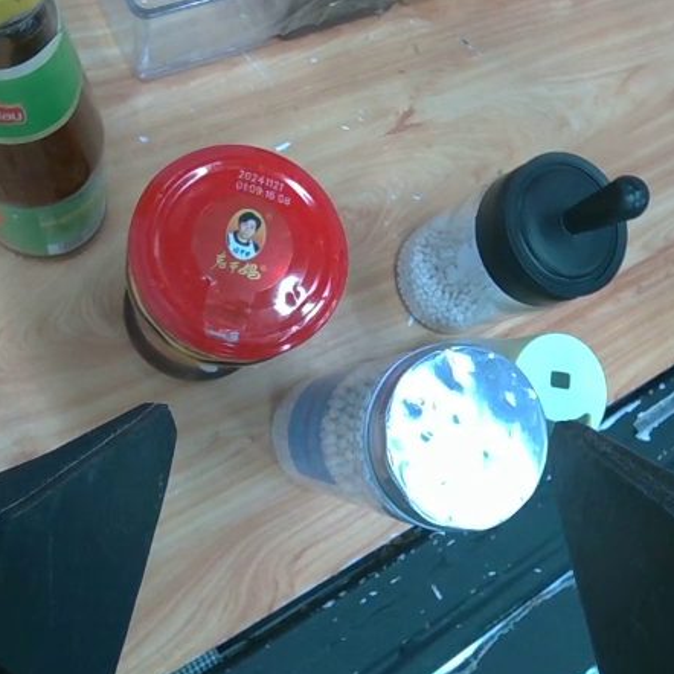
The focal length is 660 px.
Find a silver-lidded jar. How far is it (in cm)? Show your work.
Position in the image: (409, 433)
Edge pixels: (410, 353), (410, 522)
Size in the image = 522 - 353 = 169 px
True size: about 5.0 cm
Distance from the camera = focal length * true size / size in the image = 660 * 5.0 / 169 = 19.5 cm
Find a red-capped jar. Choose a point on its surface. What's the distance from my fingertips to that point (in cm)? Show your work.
Where the fingertips would meet: at (357, 427), depth: about 14.9 cm
Red-capped jar: at (238, 247), depth: about 19.4 cm
Ahead = object depth - fingertip depth = 19.4 - 14.9 = 4.5 cm
Right of the fingertips: about -3.5 cm
Down from the fingertips: about -4.7 cm
Straight-line distance = sqrt(ahead^2 + right^2 + down^2) = sqrt(4.5^2 + (-3.5)^2 + (-4.7)^2) = 7.4 cm
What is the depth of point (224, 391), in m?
0.322
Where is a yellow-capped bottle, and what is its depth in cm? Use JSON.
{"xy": [14, 124], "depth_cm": 17.5}
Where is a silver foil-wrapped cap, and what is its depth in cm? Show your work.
Position in the image: (464, 461)
Edge pixels: (464, 343), (464, 528)
Size in the image = 528 - 343 = 185 px
True size: about 5.5 cm
Distance from the camera = focal length * true size / size in the image = 660 * 5.5 / 185 = 19.6 cm
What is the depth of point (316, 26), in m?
0.355
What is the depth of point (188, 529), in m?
0.310
